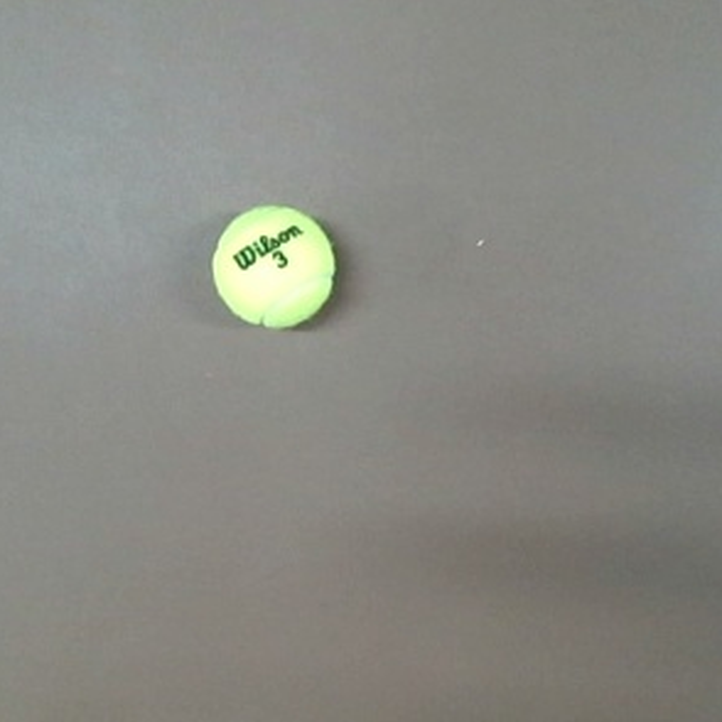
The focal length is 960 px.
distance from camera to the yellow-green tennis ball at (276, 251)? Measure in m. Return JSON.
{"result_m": 0.516}
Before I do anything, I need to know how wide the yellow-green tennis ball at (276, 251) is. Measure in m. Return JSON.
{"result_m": 0.067}
